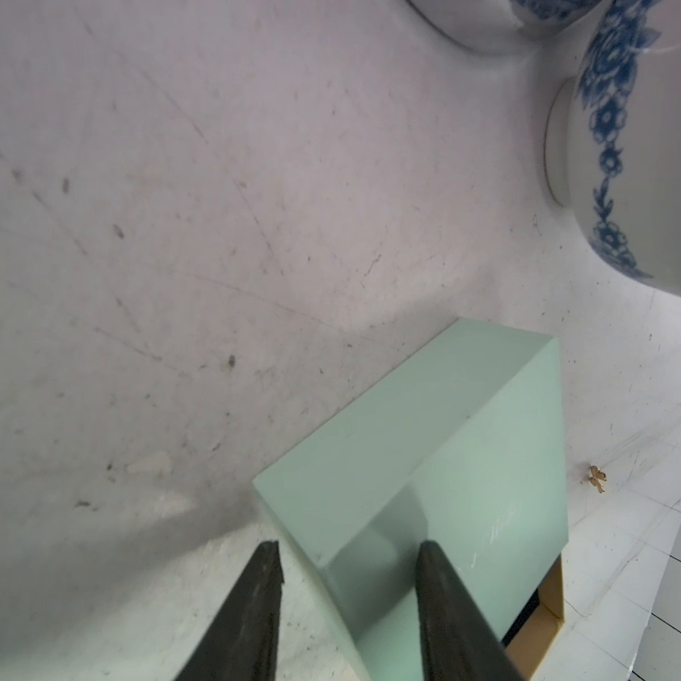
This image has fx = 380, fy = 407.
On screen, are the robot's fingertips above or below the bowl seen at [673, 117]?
below
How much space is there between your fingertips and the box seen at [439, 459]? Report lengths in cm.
3.5 centimeters
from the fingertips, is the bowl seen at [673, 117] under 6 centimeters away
no
